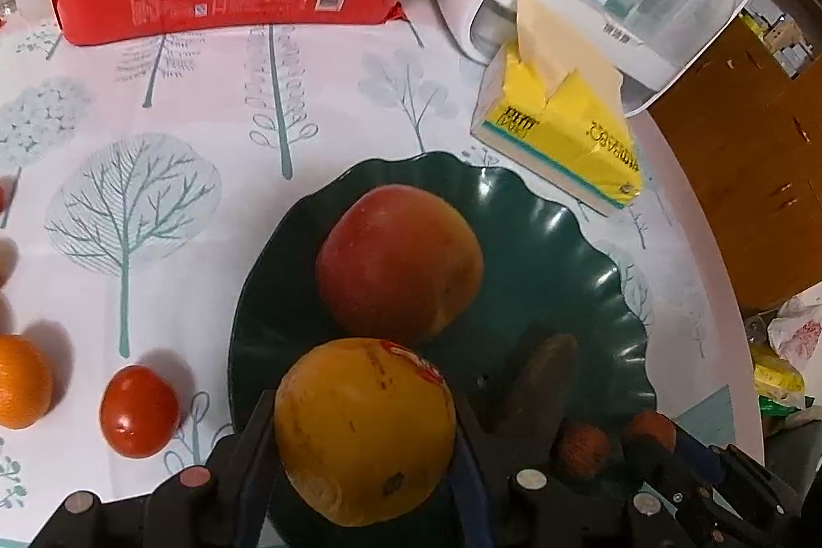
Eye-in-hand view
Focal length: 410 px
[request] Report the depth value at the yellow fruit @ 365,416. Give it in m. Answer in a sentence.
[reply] The distance from the camera to the yellow fruit @ 365,416 is 0.087 meters.
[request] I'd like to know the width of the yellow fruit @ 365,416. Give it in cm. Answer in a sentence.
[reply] To fit around the yellow fruit @ 365,416, the fingers should spread 4.5 centimeters.
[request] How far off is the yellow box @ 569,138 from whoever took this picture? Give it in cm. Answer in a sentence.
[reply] From the viewpoint of this photo, the yellow box @ 569,138 is 23.5 centimeters away.
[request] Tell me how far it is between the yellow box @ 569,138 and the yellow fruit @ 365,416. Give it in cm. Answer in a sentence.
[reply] The real-world distance between the yellow box @ 569,138 and the yellow fruit @ 365,416 is approximately 24.8 centimeters.
